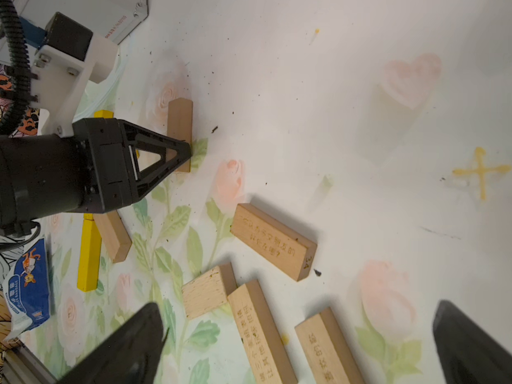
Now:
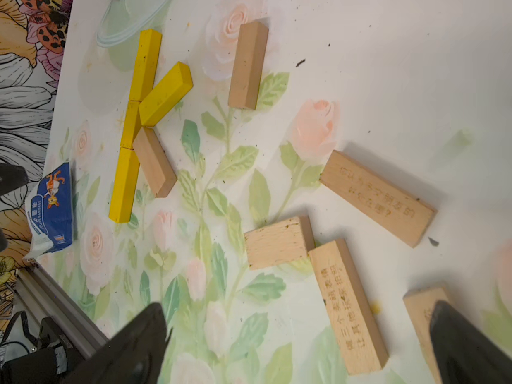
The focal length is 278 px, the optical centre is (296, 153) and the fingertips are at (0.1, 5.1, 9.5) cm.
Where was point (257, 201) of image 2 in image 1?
[193, 254]
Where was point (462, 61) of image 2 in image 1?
[320, 119]
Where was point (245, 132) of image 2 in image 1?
[180, 193]
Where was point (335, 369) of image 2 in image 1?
out of view
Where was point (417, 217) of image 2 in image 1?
[296, 254]
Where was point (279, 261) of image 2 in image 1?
[208, 308]
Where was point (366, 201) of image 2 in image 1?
[262, 246]
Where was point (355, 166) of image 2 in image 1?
[253, 216]
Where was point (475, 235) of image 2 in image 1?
[343, 262]
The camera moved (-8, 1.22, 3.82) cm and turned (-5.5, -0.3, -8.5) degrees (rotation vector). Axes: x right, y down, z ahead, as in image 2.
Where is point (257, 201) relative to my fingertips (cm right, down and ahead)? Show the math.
In image 1: (193, 254)
Lens distortion: small
Corrected for the turn = (193, 254) rotated by (5.5, 0.3, 8.5) degrees = (186, 209)
Parallax in x = 186 - 257 = -71 px
Pixels from centre = 186 - 296 = -110 px
Depth = (focal length * move right - pixels from centre * move ahead) / parallax = (278 * (-8) - (-110) * 3.82) / (-71) = (-2224 - (-420.2)) / (-71) = -1803.8 / (-71) = 25.4 cm
Right of the camera ≈ -3.5 cm
Down from the camera ≈ 4.1 cm
From the fingertips = (right, down, depth) - fingertips = (-3.5, 4.1, 25.4) - (0.1, 5.1, 9.5) = (-3.6, -1.0, 15.9) cm
Would the fingertips close on that exact spot? no
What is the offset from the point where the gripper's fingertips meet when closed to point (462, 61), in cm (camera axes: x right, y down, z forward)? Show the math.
In image 1: (320, 119)
Lens distortion: small
Corrected for the turn = (320, 119) rotated by (5.5, 0.3, 8.5) degrees = (329, 96)
Parallax in x = 329 - 462 = -133 px
Pixels from centre = 329 - 296 = 33 px
Depth = (focal length * move right - pixels from centre * move ahead) / parallax = (278 * (-8) - 33 * 3.82) / (-133) = (-2224 - 126.06) / (-133) = -2350.06 / (-133) = 17.7 cm
Right of the camera ≈ 10.6 cm
Down from the camera ≈ -5.4 cm
From the fingertips = (right, down, depth) - fingertips = (10.6, -5.4, 17.7) - (0.1, 5.1, 9.5) = (10.5, -10.5, 8.2) cm
Would the fingertips close on that exact spot? no
